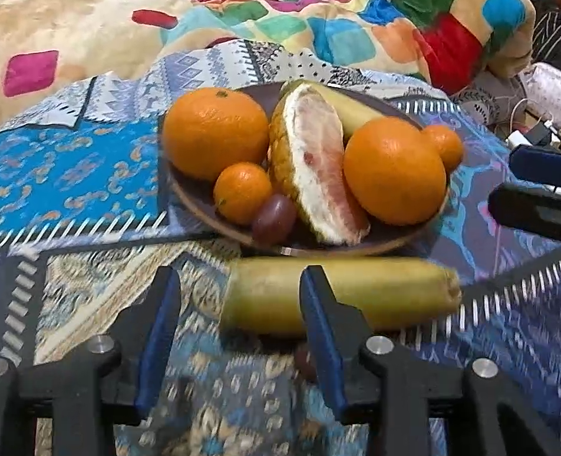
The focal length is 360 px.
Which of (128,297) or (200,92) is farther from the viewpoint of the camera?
(200,92)

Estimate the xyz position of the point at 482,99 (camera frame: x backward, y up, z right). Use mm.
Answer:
(-634, 248, 427)

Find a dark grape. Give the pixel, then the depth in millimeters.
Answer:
(275, 217), 177 millimeters

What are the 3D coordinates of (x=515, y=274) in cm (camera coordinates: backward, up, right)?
(-20.5, -3.6, 15.8)

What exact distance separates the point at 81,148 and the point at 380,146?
223 millimetres

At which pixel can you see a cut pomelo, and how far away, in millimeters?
[313, 163], 191 millimeters

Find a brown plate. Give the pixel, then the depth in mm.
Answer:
[200, 205], 203 mm

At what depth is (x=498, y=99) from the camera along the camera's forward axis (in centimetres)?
64.8

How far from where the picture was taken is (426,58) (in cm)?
56.1

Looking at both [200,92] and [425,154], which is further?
[200,92]

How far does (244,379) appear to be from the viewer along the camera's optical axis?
0.517 ft

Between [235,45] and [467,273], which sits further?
[235,45]

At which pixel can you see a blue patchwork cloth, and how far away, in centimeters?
(51, 181), 22.9 centimeters

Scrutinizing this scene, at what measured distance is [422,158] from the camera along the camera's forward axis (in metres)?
0.178

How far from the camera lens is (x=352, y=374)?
75mm

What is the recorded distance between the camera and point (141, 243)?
20.4 centimetres

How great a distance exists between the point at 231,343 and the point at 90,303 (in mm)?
80

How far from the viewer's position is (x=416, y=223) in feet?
0.656

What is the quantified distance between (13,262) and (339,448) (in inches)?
8.33

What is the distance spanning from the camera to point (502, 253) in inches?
8.57

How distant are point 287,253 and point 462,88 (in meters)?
0.594

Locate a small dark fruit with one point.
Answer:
(304, 361)

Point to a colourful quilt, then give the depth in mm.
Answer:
[299,4], 638 mm
